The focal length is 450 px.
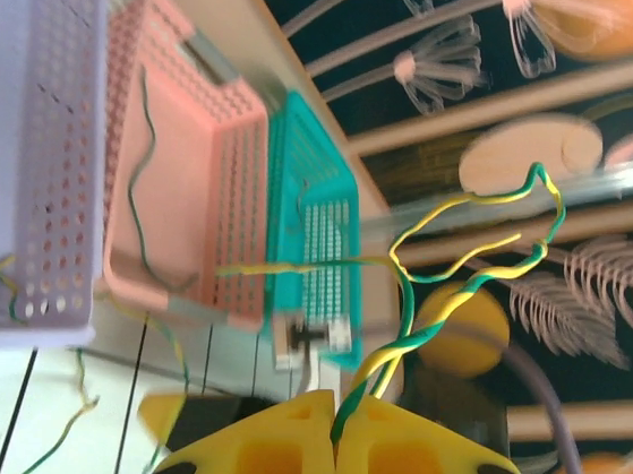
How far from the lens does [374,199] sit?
951 millimetres

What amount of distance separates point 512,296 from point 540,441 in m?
0.258

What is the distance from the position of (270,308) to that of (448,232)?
60.0cm

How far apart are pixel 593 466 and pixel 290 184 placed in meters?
0.662

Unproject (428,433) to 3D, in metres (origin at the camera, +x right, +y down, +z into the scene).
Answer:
(0.018, 0.032, 0.071)

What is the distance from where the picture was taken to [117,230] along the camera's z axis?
426 millimetres

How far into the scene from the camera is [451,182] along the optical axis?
891mm

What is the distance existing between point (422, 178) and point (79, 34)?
653 mm

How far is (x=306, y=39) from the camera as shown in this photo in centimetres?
61.6

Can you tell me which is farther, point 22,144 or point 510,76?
point 510,76

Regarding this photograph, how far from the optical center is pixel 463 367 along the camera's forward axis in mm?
821

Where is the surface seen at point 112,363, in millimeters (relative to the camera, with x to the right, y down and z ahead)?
(-180, 112, 396)

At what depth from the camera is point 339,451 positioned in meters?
0.066

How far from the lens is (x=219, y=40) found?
61.8cm

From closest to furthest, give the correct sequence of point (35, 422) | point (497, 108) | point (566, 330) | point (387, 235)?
point (35, 422) < point (497, 108) < point (566, 330) < point (387, 235)

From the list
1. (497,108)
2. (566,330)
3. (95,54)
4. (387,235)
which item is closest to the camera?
(95,54)

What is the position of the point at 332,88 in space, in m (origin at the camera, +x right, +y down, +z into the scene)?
(0.025, -0.226, 0.690)

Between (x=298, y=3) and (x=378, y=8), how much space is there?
102mm

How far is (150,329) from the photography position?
17.41 inches

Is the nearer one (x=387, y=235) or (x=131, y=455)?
(x=131, y=455)

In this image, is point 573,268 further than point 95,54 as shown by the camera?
Yes

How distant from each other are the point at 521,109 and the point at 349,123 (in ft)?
0.911

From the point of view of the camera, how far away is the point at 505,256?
880 millimetres
